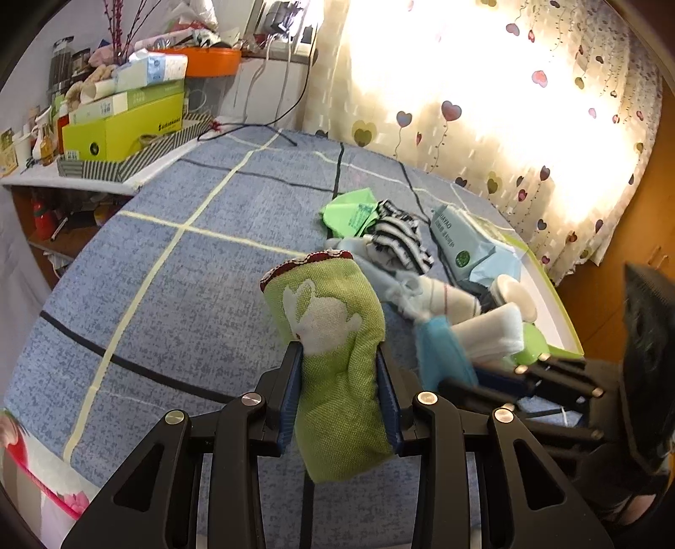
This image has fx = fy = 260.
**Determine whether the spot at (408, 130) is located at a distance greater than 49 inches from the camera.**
nope

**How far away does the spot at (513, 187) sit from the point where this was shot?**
about 67.0 centimetres

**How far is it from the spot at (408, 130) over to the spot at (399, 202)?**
about 32.5 centimetres

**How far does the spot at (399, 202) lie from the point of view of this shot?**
about 43.2 centimetres

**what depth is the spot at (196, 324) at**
about 18.0 centimetres

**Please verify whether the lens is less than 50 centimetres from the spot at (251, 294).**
yep

